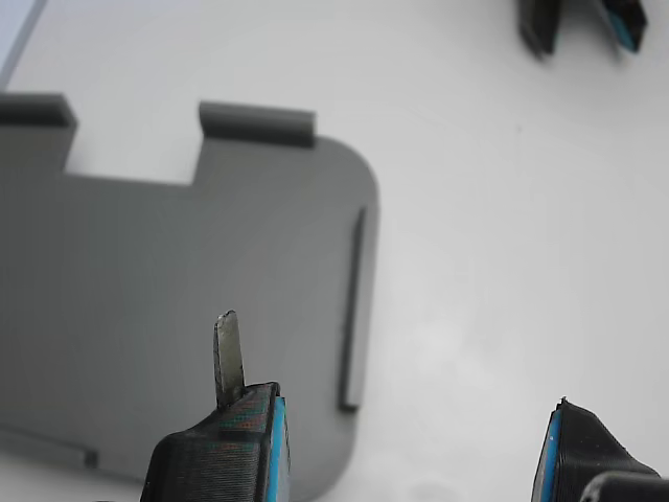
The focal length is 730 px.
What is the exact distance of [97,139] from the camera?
0.382m

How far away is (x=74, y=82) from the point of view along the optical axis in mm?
397

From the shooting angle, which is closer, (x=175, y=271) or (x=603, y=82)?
(x=175, y=271)

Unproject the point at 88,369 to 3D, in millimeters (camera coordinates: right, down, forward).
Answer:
(-111, 44, 288)

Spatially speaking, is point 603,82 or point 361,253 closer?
point 361,253

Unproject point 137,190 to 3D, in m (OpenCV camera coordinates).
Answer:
(-0.096, -0.035, 0.316)

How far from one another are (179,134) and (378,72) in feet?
0.390

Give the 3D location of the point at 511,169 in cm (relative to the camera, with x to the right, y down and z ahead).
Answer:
(9.0, -5.3, 38.3)

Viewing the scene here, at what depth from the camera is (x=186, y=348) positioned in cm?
29.4

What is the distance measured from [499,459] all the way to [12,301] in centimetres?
24.2

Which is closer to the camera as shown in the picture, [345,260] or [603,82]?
[345,260]

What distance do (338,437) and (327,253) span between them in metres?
0.077

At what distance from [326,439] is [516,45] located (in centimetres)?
26.9

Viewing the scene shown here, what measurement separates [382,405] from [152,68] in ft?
0.770

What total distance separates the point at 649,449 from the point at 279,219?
0.221 metres

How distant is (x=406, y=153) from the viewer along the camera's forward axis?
0.384 meters

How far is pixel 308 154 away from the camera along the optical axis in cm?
32.4

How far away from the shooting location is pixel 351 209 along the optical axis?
313mm

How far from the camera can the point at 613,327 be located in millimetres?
354

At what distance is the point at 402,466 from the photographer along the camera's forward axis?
0.328 m

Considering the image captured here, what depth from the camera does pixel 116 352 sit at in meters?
0.292
